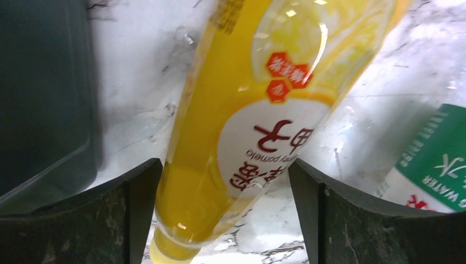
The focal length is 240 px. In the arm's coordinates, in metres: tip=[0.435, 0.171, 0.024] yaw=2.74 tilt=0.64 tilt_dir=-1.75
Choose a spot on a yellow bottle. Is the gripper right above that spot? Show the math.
Yellow bottle: at (242, 126)
Spot straight below the gripper: (223, 163)
Offset right in the image ~ 0.017 m
Offset up in the image ~ 0.036 m
Image right, in the arm's axes = (cos(yaw), sin(yaw)) = (cos(2.74), sin(2.74)) = (-0.920, 0.391)
Image up, in the arm's axes = (-sin(yaw), cos(yaw)) = (-0.391, -0.920)
Move = offset right * image right + offset up * image up = 0.017 * (-0.920, 0.391) + 0.036 * (-0.391, -0.920) = (-0.030, -0.026) m
New position = tip + move = (0.435, 0.171) + (-0.030, -0.026) = (0.405, 0.145) m
Length of the move = sqrt((-0.030)**2 + (-0.026)**2) = 0.040 m
Lined up (within 0.02 m)? 0.040 >= 0.02, so no
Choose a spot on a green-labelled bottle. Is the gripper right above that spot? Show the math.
Green-labelled bottle: at (434, 165)
Spot straight below the gripper: (223, 163)
Offset right in the image ~ 0.099 m
Offset up in the image ~ 0.016 m
Image right, in the arm's axes = (cos(yaw), sin(yaw)) = (cos(2.74), sin(2.74)) = (-0.920, 0.391)
Image up, in the arm's axes = (-sin(yaw), cos(yaw)) = (-0.391, -0.920)
Move = offset right * image right + offset up * image up = 0.099 * (-0.920, 0.391) + 0.016 * (-0.391, -0.920) = (-0.097, 0.024) m
New position = tip + move = (0.435, 0.171) + (-0.097, 0.024) = (0.338, 0.195) m
Length of the move = sqrt((-0.097)**2 + 0.024**2) = 0.100 m
Lined up (within 0.02 m)? 0.100 >= 0.02, so no
